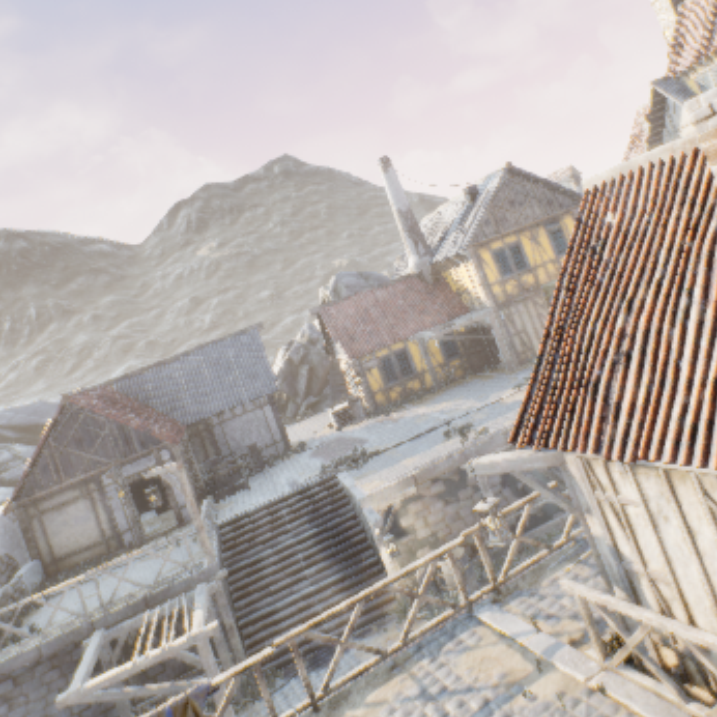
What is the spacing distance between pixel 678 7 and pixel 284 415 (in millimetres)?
30403

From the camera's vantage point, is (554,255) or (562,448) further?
(554,255)

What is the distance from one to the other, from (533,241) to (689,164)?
23.2 meters

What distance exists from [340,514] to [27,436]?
27.7 metres

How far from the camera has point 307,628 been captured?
35.7ft

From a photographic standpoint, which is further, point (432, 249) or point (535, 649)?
point (432, 249)

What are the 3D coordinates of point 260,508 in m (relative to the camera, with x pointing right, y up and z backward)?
(-3.44, -4.97, -24.04)

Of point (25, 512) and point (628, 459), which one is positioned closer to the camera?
point (628, 459)

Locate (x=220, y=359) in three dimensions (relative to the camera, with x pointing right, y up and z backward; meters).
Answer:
(-6.55, 0.17, -31.67)

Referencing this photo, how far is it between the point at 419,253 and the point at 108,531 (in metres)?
19.4

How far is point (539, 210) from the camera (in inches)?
1206

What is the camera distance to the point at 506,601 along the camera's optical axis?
11.8m

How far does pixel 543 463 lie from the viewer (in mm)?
8860

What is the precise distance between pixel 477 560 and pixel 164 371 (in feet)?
57.0

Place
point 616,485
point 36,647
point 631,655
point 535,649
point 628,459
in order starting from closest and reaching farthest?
point 628,459
point 616,485
point 631,655
point 535,649
point 36,647

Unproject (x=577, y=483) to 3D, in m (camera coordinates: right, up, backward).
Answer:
(2.72, -1.48, -8.66)

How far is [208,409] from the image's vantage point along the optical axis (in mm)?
30202

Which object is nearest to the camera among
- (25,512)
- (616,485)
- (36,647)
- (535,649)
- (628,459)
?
(628,459)

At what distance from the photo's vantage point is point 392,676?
36.2ft

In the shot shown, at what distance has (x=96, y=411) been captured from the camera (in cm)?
2393

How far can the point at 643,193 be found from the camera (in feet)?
29.0

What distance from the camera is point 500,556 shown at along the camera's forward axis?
21.0 meters

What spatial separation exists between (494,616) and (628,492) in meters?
4.50
